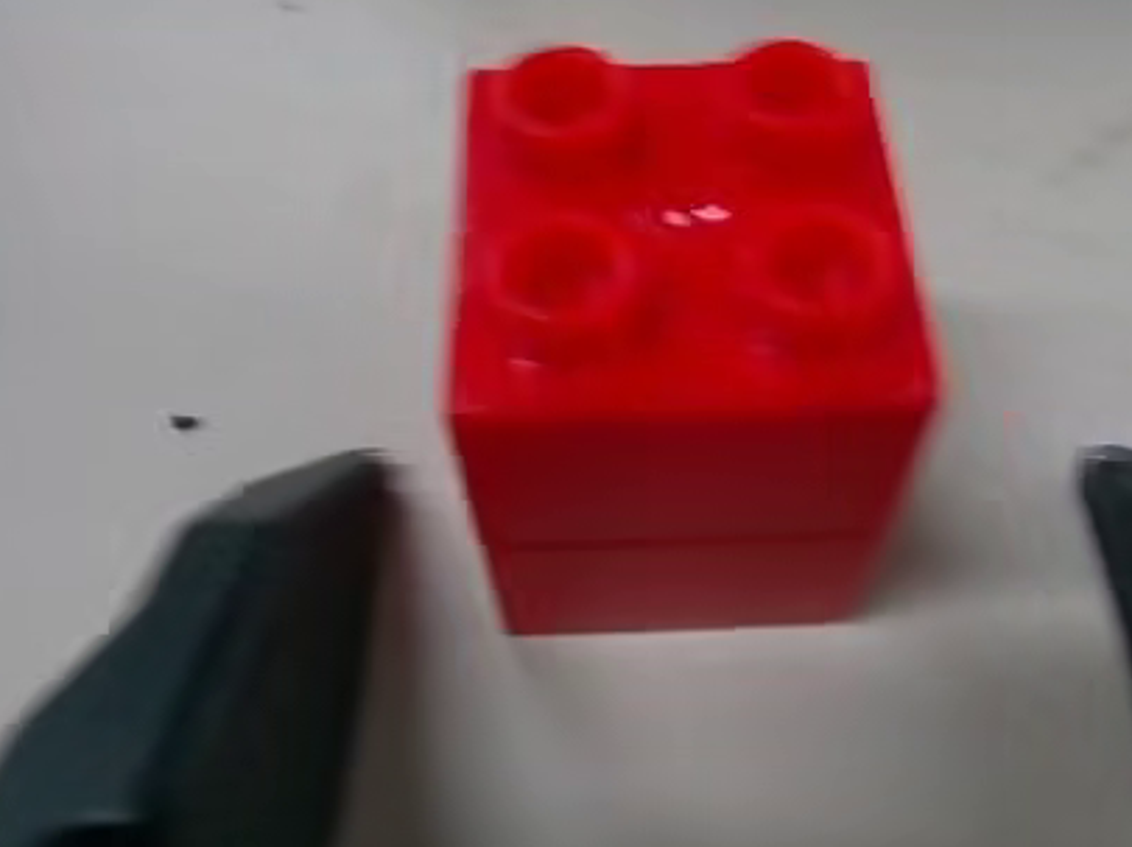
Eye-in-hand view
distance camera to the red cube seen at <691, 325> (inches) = 3
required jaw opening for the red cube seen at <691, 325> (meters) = 0.03
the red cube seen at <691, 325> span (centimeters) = 5
